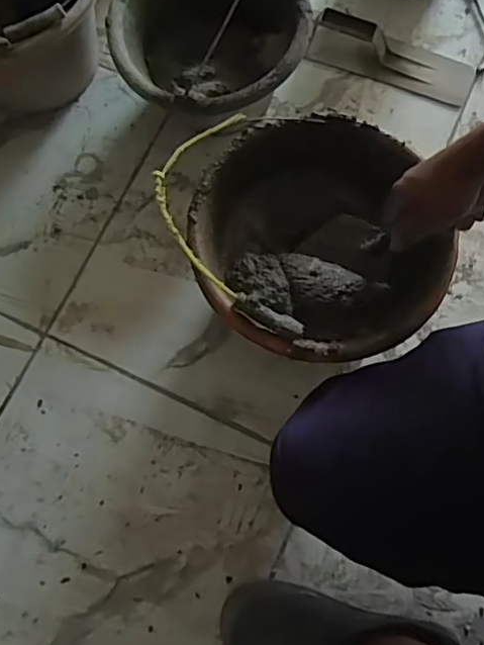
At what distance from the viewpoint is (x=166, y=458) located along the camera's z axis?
0.763m

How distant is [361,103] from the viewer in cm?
83.9

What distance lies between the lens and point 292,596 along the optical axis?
69.1 centimetres

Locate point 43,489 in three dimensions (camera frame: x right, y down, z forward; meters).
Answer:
(-0.250, 0.206, 0.766)

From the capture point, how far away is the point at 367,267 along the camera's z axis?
24.87 inches

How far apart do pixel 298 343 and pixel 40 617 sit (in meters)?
0.471

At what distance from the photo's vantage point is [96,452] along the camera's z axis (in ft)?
2.521

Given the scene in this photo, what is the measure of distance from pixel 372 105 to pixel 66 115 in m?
0.471

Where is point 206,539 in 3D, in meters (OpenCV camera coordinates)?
(-0.042, 0.261, 0.745)

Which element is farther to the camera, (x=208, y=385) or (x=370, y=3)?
(x=370, y=3)

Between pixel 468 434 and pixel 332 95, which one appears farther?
pixel 332 95

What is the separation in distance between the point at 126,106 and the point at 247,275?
1.330 ft

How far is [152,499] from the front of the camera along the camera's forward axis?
2.476ft

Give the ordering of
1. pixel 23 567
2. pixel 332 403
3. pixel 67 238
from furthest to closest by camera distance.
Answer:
pixel 67 238, pixel 23 567, pixel 332 403

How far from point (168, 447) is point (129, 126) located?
0.474m

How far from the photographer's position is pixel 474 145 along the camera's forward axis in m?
0.473

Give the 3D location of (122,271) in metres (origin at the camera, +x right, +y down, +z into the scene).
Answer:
(-0.167, -0.076, 0.811)

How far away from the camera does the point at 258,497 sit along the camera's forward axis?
2.460 ft

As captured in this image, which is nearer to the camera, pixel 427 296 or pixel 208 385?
pixel 427 296

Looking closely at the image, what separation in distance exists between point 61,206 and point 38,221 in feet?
0.125

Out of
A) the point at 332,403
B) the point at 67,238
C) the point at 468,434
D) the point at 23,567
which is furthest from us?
the point at 67,238

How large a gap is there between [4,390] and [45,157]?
0.342 m

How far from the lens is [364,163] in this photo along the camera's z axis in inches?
25.38
